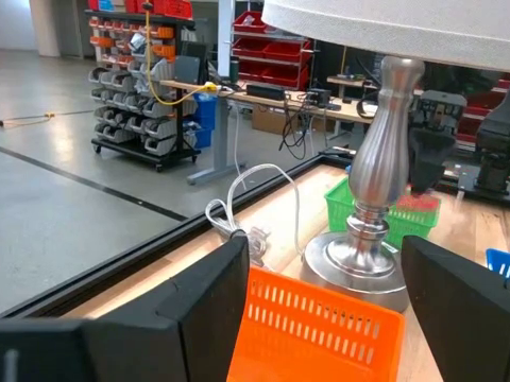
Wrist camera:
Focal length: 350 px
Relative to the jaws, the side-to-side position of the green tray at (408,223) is 13 cm to the right.
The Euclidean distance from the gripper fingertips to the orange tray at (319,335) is 21 cm.
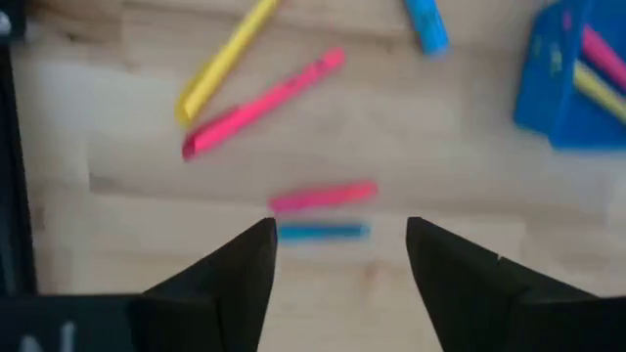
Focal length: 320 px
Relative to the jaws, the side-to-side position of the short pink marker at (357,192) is 2 cm to the right.
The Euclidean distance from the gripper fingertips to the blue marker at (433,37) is 18 cm.
